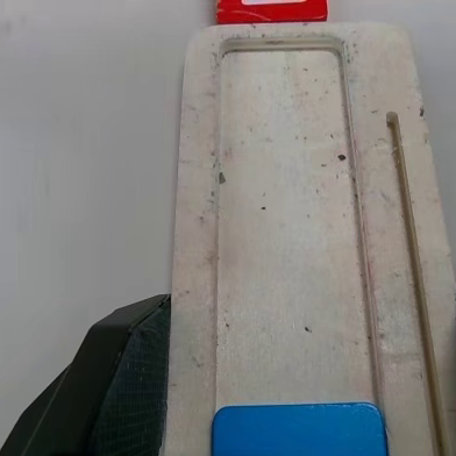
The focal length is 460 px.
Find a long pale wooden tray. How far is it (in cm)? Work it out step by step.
Location: (314, 284)
Edges: (172, 291), (454, 291)
Size in the image = 454 − 172 = 282 px
Real size ≈ 6.2 cm
Depth = focal length × real size ÷ size in the image = 460 × 6.2 ÷ 282 = 10.1 cm
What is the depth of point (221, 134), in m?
0.115
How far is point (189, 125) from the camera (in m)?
0.115
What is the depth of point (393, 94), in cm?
11.6
